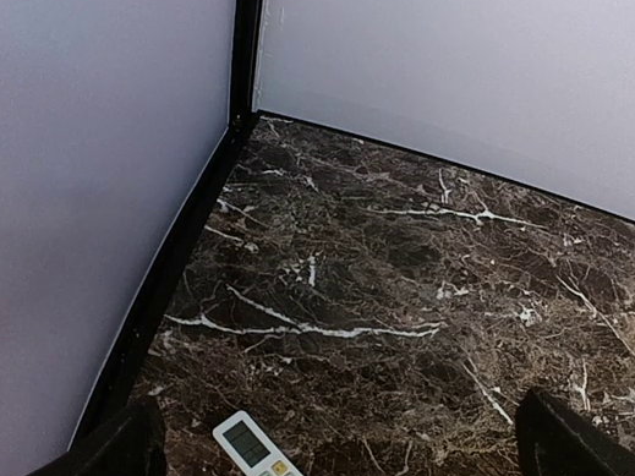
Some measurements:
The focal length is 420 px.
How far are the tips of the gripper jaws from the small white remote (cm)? around 25.6 centimeters
